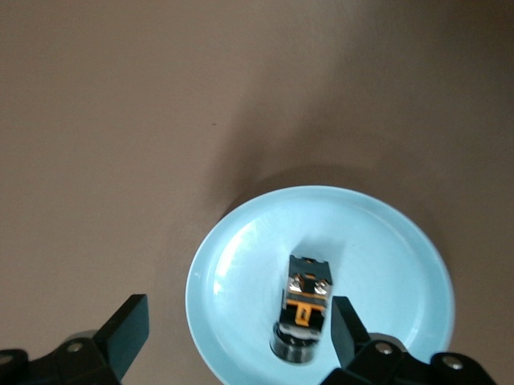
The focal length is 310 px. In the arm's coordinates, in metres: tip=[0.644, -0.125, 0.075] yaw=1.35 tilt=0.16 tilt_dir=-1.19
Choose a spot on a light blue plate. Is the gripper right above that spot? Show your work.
Light blue plate: pixel (242, 265)
Spot straight below the gripper: (257, 263)
Error right in the picture: about -0.012 m
Error up in the picture: about -0.001 m
Picture right, in the arm's axes = (cos(yaw), sin(yaw)) = (cos(1.35), sin(1.35)) = (0.219, 0.976)
Picture up, in the arm's axes = (-sin(yaw), cos(yaw)) = (-0.976, 0.219)
Move = error right * picture right + error up * picture up = -0.012 * (0.219, 0.976) + (-0.001) * (-0.976, 0.219) = (-0.002, -0.012) m
New position = tip + move = (0.644, -0.125) + (-0.002, -0.012) = (0.642, -0.137) m
Length of the move = sqrt((-0.002)^2 + (-0.012)^2) = 0.012 m
Lined up (within 0.02 m)? 0.012 < 0.02, so yes
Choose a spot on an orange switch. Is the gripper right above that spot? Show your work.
Orange switch: pixel (307, 307)
Spot straight below the gripper: (257, 263)
Error right in the picture: about 0.036 m
Error up in the picture: about -0.017 m
Picture right, in the arm's axes = (cos(yaw), sin(yaw)) = (cos(1.35), sin(1.35)) = (0.219, 0.976)
Picture up, in the arm's axes = (-sin(yaw), cos(yaw)) = (-0.976, 0.219)
Move = error right * picture right + error up * picture up = 0.036 * (0.219, 0.976) + (-0.017) * (-0.976, 0.219) = (0.024, 0.031) m
New position = tip + move = (0.644, -0.125) + (0.024, 0.031) = (0.668, -0.094) m
Length of the move = sqrt(0.024^2 + 0.031^2) = 0.039 m
Lined up (within 0.02 m)? 0.039 >= 0.02, so no
